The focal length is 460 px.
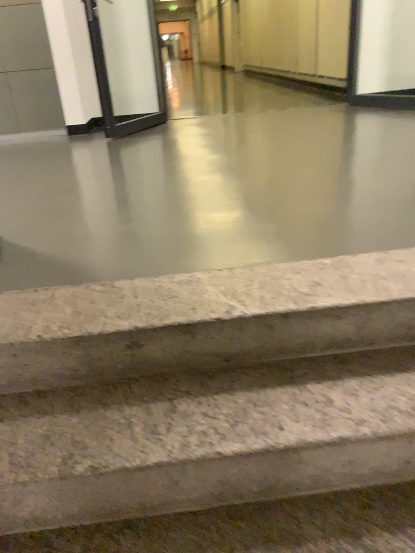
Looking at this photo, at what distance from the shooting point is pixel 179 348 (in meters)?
1.19

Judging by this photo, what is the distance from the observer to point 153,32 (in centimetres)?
433

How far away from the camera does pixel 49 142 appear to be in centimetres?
412

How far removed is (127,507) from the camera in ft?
3.36

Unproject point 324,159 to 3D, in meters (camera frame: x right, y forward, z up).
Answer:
(0.67, 2.61, 0.63)

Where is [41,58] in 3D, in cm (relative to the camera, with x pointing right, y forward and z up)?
(-147, 406, 189)

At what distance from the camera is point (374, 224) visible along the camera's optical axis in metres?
1.67

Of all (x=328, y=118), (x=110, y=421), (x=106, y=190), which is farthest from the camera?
(x=328, y=118)

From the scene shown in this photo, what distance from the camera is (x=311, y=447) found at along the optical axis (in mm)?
1017

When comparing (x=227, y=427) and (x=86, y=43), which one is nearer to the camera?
(x=227, y=427)

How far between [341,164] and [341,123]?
139 cm

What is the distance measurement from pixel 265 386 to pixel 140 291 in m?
0.46

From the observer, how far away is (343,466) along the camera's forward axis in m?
1.02

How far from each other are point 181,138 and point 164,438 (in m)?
2.93

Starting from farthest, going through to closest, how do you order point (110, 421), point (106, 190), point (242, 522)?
point (106, 190) → point (110, 421) → point (242, 522)

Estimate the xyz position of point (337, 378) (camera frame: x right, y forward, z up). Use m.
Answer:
(0.34, 1.18, -0.28)

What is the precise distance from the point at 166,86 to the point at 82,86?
2.83ft

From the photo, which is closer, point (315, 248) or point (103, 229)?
point (315, 248)

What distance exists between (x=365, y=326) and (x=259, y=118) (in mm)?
3447

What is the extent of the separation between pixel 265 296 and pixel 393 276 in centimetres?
37

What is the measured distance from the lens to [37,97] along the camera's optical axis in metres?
4.18

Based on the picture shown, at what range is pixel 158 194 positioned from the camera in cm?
226

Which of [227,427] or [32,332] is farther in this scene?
[32,332]
